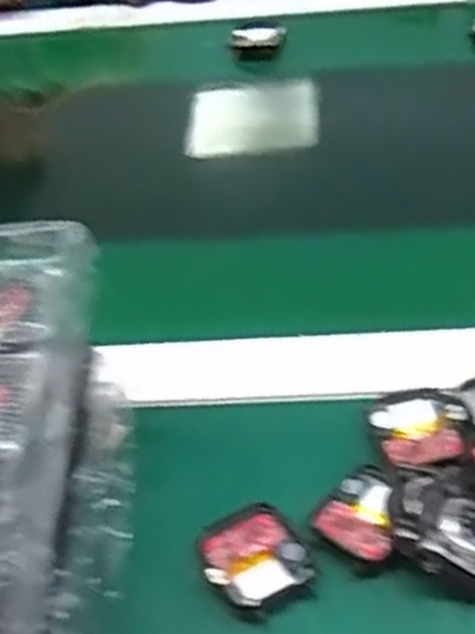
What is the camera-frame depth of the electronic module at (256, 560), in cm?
35.6
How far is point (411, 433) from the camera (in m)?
0.395
